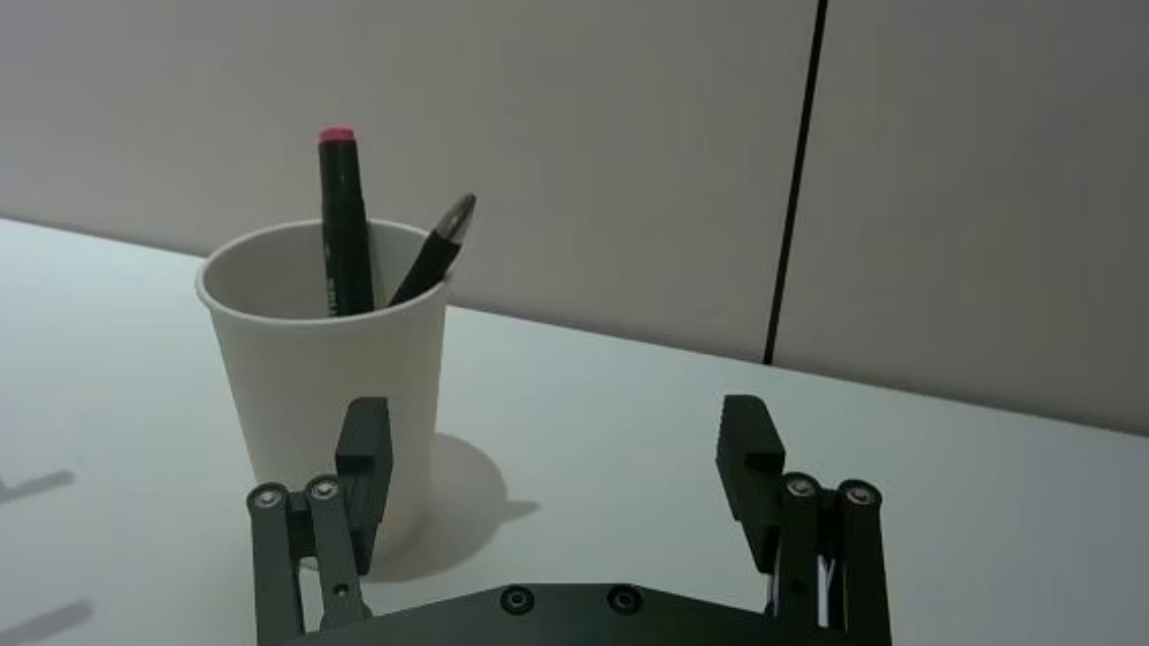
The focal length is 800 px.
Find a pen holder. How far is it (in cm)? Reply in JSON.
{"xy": [302, 363], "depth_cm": 24.8}
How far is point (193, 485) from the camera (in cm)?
33.9
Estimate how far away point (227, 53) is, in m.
0.496
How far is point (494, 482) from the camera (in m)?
0.345
